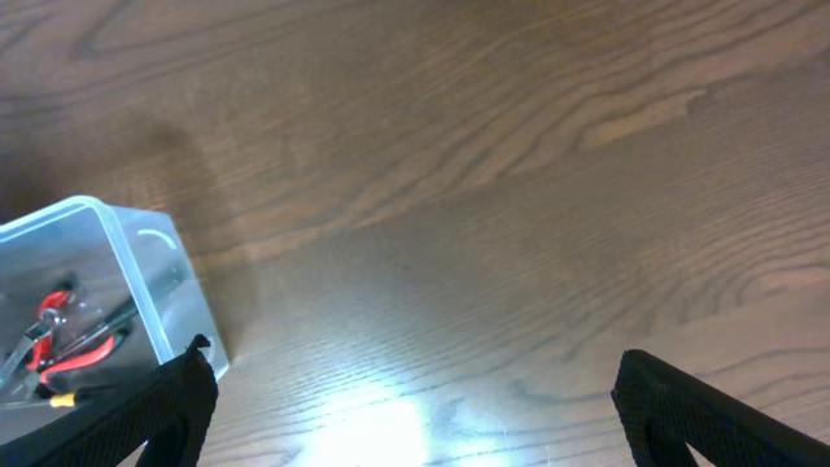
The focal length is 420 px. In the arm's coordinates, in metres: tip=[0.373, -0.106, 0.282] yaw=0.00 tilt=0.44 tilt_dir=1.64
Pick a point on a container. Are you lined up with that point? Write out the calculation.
Container: at (91, 252)
Where the gripper would land: (423, 273)
Error right in the picture ~ -0.317 m
Error up in the picture ~ 0.019 m
Picture right, in the arm's axes = (cos(yaw), sin(yaw)) = (cos(0.00), sin(0.00)) = (1.000, 0.000)
Picture up, in the arm's axes = (-sin(yaw), cos(yaw)) = (0.000, 1.000)
Move = error right * picture right + error up * picture up = -0.317 * (1.000, 0.000) + 0.019 * (0.000, 1.000) = (-0.317, 0.019) m
Target = tip + move = (0.373, -0.106) + (-0.317, 0.019) = (0.056, -0.087) m
Length of the move = sqrt((-0.317)**2 + 0.019**2) = 0.318 m
Lined up (within 0.02 m)? 0.318 >= 0.02, so no
